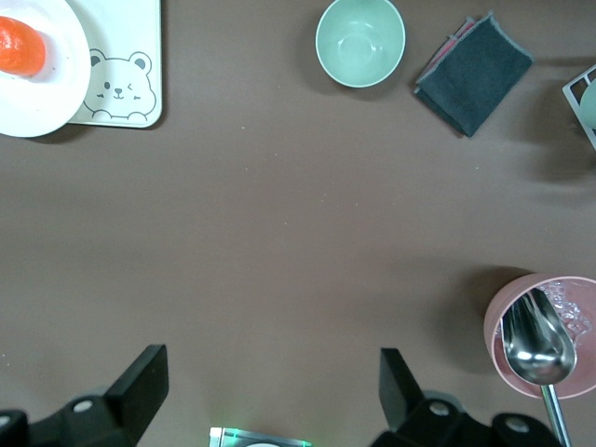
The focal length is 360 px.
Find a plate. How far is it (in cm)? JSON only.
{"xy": [38, 102], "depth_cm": 55.9}
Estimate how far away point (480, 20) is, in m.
0.52
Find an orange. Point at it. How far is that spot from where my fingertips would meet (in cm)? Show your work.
Where the fingertips would meet: pixel (276, 356), depth: about 16.4 cm
Orange: pixel (21, 42), depth: about 49.2 cm
Ahead = object depth - fingertip depth = 49.2 - 16.4 = 32.8 cm
Right of the fingertips: about -37.2 cm
Down from the fingertips: about -31.1 cm
Total distance = sqrt(ahead^2 + right^2 + down^2) = sqrt(32.8^2 + (-37.2)^2 + (-31.1)^2) = 58.5 cm
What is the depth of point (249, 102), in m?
0.56
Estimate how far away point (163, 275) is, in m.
0.62
